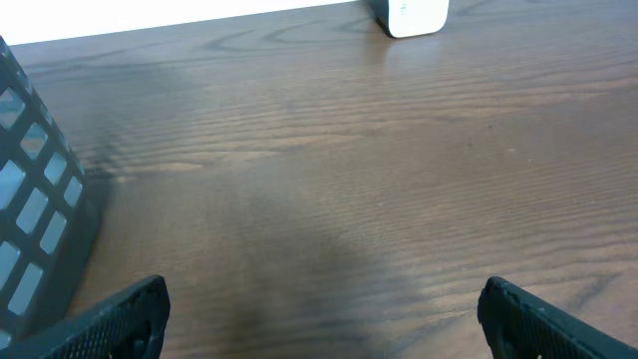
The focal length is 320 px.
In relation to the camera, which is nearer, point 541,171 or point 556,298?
point 556,298

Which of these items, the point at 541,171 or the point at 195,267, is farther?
the point at 541,171

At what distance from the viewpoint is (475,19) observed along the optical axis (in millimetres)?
508

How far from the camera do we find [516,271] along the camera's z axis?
227 mm

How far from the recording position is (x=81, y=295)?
21.8 cm

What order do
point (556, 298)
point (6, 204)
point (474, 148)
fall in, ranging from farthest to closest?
1. point (474, 148)
2. point (556, 298)
3. point (6, 204)

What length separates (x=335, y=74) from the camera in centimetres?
40.2

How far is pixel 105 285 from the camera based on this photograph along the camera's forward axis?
0.223 m

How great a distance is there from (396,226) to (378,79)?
0.699 ft

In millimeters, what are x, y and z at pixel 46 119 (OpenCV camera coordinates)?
(-172, -38, 200)

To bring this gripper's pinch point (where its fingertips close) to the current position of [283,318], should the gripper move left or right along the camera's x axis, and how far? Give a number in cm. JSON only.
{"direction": "left", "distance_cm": 2.3}

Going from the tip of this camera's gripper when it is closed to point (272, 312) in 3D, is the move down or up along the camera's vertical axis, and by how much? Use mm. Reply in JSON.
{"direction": "down", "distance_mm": 53}

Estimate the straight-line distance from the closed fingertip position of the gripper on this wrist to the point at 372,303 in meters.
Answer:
0.133

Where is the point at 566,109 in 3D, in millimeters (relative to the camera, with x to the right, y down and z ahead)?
(269, -78, 350)

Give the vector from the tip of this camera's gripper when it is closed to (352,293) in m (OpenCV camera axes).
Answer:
(0.022, 0.043, 0.123)

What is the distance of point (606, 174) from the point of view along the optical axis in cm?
28.6

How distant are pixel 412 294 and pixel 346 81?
265mm

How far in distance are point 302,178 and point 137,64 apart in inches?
12.14

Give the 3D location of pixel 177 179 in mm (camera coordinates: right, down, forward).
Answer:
(-129, -1, 290)

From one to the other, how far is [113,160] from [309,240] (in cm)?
21.0

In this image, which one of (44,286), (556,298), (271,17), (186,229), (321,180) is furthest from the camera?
(271,17)

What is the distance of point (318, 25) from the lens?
1.632ft

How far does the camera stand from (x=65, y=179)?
0.691ft

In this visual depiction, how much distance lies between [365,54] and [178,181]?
0.294 m

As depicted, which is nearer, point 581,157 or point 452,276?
point 452,276

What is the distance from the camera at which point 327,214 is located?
10.32 inches

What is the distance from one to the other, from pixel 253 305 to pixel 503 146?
0.269 m
